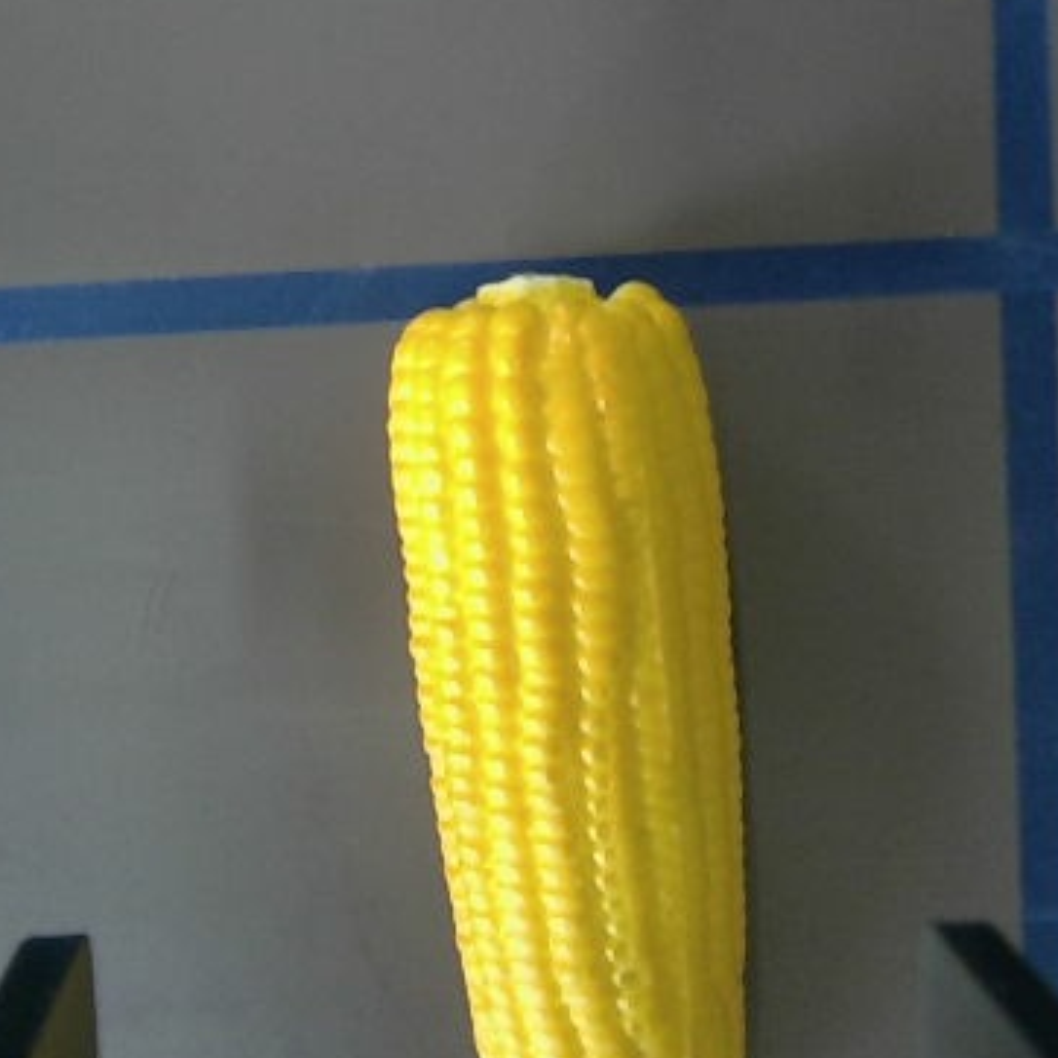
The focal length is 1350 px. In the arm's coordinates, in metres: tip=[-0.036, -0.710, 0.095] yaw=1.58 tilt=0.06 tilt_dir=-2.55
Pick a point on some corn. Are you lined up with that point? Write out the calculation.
Corn: pixel (553, 477)
Where the gripper would land: (483, 838)
Gap right in the image: about 0.010 m
Gap up in the image: about 0.055 m
Image right, in the arm's axes = (cos(yaw), sin(yaw)) = (cos(1.58), sin(1.58)) = (-0.009, 1.000)
Image up, in the arm's axes = (-sin(yaw), cos(yaw)) = (-1.000, -0.009)
Move = gap right * image right + gap up * image up = 0.010 * (-0.009, 1.000) + 0.055 * (-1.000, -0.009) = (-0.055, 0.010) m
Target = tip + move = (-0.036, -0.710) + (-0.055, 0.010) = (-0.091, -0.700) m
Distance to move = sqrt((-0.055)^2 + 0.010^2) = 0.056 m
Lined up (within 0.02 m)? 0.056 >= 0.02, so no
